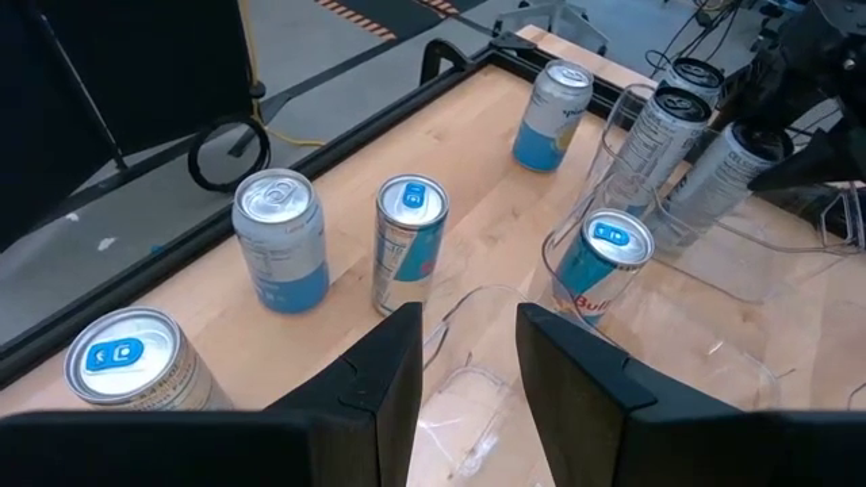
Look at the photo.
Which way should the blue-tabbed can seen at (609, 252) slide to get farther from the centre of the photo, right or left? Right.
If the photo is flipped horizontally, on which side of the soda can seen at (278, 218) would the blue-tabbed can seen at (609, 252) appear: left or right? Left.
